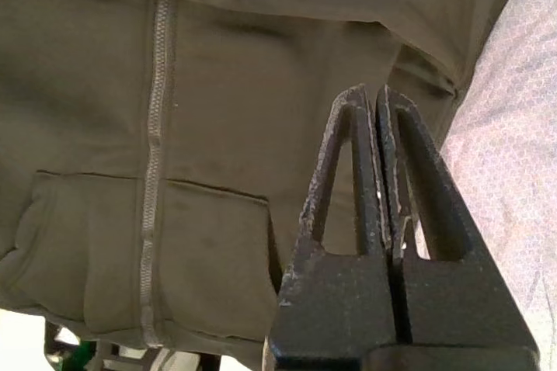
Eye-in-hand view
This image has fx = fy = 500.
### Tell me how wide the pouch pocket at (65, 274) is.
roughly 101 millimeters

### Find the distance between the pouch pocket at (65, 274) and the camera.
roughly 411 millimeters

